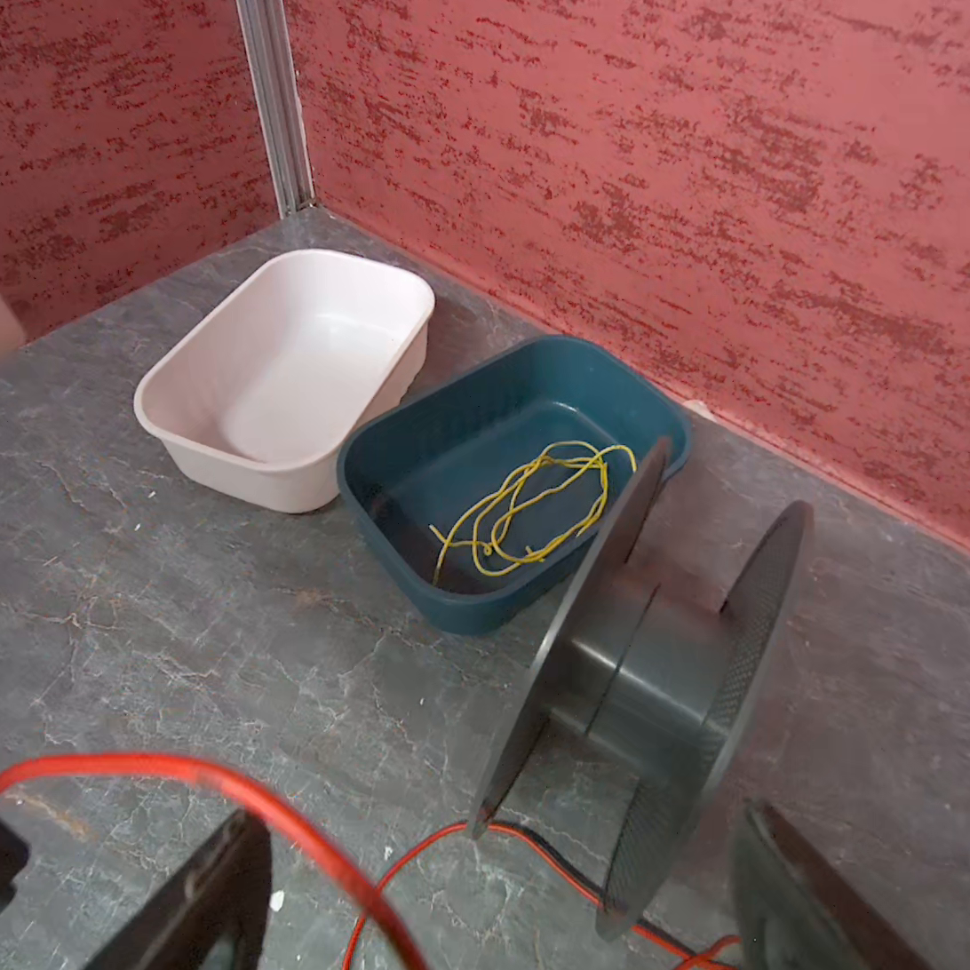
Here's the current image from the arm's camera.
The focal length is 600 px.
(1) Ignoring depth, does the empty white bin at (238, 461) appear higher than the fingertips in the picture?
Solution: Yes.
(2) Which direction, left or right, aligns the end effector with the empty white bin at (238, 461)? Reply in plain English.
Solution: I'm going with left.
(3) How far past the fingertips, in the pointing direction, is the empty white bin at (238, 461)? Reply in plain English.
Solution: Something like 310 mm.
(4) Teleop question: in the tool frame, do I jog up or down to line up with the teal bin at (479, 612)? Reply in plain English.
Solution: For pointing at the teal bin at (479, 612), the required vertical shift in the gripper's own frame is down.
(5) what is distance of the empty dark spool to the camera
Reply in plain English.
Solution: 253 mm.
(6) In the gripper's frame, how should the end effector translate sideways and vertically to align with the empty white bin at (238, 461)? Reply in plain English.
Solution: The gripper should go 165 mm left and 73 mm down.
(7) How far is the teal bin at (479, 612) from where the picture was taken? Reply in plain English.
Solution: The depth is 361 mm.
